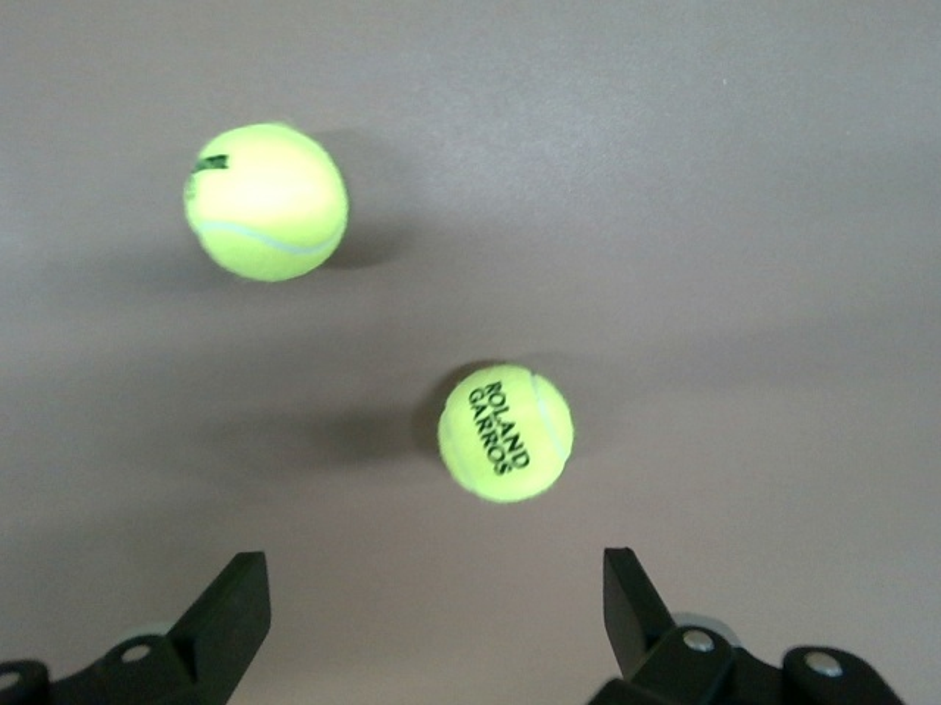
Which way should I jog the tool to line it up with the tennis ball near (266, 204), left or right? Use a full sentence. With respect to the fingers, the tennis ball near (266, 204) is located on the left.
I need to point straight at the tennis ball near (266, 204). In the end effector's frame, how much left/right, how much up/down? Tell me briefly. Move 7.2 centimeters to the left and 11.2 centimeters up.
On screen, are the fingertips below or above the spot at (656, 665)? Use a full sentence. In the shot, the fingertips are above the spot at (656, 665).
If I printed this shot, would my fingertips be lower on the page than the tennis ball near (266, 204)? Yes.
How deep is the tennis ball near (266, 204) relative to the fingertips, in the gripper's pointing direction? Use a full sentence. Measured along the approach axis, the fingertips are short of the tennis ball near (266, 204) by 8.0 centimeters.
